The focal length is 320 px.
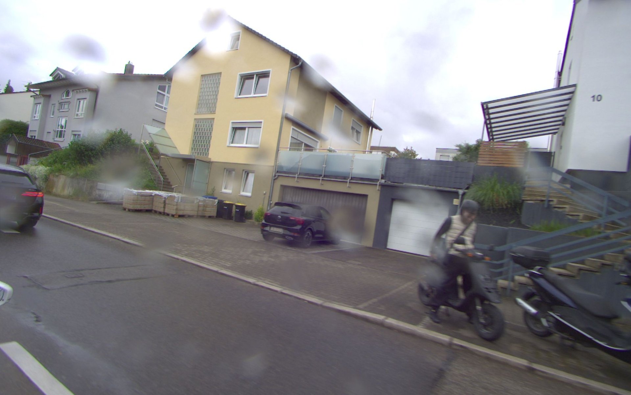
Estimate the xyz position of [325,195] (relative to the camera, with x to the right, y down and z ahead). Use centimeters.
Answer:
(40, -49, 1579)

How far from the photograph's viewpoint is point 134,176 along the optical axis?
19.5 metres

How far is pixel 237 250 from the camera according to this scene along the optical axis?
889cm

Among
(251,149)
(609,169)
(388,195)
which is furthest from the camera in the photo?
(251,149)

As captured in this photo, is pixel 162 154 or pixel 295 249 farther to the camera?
pixel 162 154

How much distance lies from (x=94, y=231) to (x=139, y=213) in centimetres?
659

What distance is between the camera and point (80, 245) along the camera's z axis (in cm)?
727

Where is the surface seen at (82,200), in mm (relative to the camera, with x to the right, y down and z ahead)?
(-12543, -304, 17390)

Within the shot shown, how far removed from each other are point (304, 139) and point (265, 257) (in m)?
11.9

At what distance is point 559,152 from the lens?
14248 mm

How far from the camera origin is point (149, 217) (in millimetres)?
14241

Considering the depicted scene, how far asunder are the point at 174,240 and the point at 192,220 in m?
6.04

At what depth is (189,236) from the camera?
10.3 metres

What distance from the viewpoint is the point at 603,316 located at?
385cm

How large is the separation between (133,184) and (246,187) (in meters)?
6.72

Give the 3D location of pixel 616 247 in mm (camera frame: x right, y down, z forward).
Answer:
(6623, 868, 7177)

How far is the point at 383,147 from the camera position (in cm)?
4693

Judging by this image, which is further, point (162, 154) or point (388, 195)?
point (162, 154)

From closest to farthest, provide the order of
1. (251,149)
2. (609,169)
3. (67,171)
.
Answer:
(609,169), (251,149), (67,171)

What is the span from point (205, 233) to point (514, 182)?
1122 centimetres

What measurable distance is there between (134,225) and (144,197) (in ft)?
15.0

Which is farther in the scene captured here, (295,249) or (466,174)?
(466,174)

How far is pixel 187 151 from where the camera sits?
20.9 m
